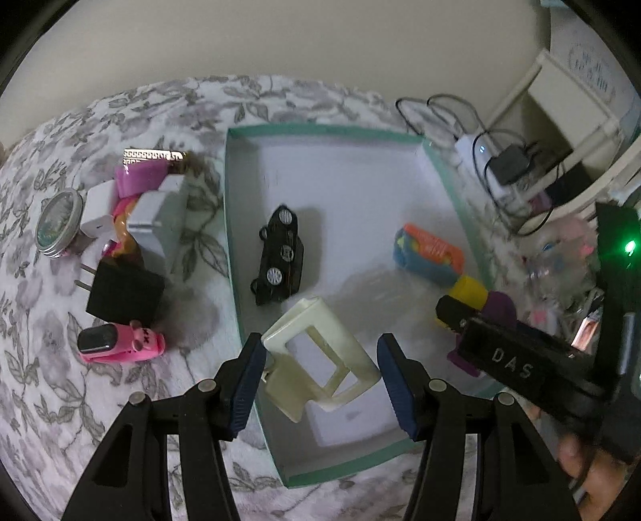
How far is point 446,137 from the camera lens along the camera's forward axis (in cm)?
32.3

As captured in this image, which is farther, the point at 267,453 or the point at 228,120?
the point at 228,120

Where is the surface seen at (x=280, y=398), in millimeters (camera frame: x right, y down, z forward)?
(-18, 57, 104)

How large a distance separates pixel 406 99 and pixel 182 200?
0.40 meters

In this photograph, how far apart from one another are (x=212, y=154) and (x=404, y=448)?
1.009ft

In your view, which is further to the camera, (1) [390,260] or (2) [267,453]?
(1) [390,260]

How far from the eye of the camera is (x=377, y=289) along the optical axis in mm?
199

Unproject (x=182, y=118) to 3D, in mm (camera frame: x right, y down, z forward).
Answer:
(-165, -189, 218)

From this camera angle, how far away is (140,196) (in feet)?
0.50

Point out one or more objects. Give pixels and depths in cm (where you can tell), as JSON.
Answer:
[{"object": "pink watch toy", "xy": [119, 342], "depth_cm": 10.4}, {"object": "black plug adapter", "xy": [123, 292], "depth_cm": 11.7}, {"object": "round tin", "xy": [57, 224]}, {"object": "black toy car", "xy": [280, 256], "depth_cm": 15.6}, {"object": "teal-rimmed white tray", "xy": [228, 200]}]

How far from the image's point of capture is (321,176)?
8.83 inches

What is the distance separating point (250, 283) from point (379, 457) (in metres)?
0.16

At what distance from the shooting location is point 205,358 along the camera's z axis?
0.508 feet

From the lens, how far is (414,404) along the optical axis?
6.7cm

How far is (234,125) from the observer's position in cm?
22.9

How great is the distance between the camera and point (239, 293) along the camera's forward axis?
173 millimetres

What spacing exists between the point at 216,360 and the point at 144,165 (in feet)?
0.54

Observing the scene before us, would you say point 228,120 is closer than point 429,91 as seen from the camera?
Yes
